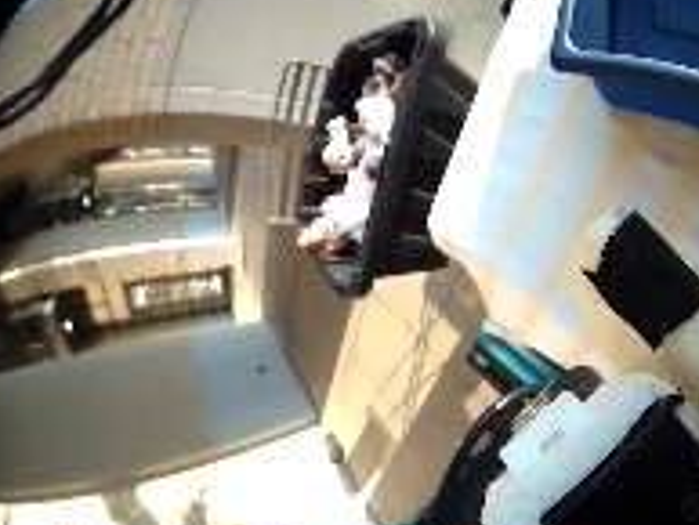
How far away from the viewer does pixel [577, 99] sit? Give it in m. About 0.185 metres
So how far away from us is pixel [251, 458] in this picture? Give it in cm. About 246.8 centimetres
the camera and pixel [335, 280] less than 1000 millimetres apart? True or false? True
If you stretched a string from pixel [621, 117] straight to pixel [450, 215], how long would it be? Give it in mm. About 215 millimetres
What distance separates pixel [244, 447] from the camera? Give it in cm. About 256.5 centimetres
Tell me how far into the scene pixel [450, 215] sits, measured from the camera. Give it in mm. About 324 millimetres
